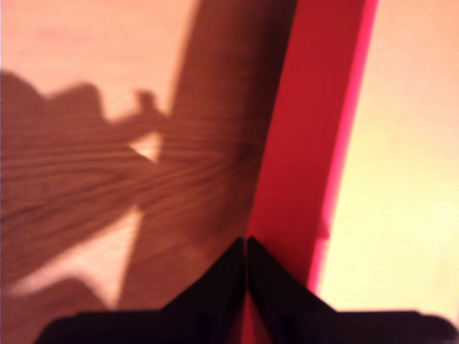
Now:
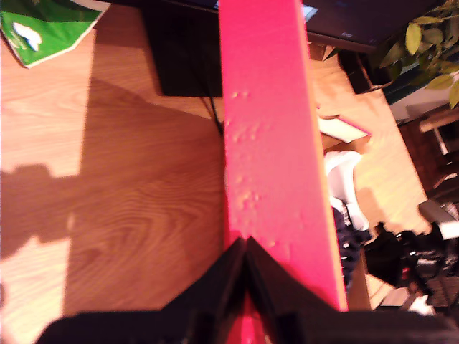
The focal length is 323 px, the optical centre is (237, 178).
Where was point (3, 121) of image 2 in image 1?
out of view
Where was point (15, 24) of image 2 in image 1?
out of view
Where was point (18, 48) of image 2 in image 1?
out of view
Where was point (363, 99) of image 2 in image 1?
out of view
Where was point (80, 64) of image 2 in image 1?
out of view
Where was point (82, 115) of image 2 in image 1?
out of view
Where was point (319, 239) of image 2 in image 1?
moved
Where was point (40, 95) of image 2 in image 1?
out of view
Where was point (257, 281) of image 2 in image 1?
on the gripper
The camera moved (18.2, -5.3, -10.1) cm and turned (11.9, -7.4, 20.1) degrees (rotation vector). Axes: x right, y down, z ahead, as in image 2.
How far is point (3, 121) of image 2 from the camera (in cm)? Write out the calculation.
Same point in image 1: out of view, so can't triangulate
Depth by eye: about 30.7 cm
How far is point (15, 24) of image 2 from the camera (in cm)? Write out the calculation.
Same point in image 1: out of view, so can't triangulate
Depth by eye: about 31.9 cm
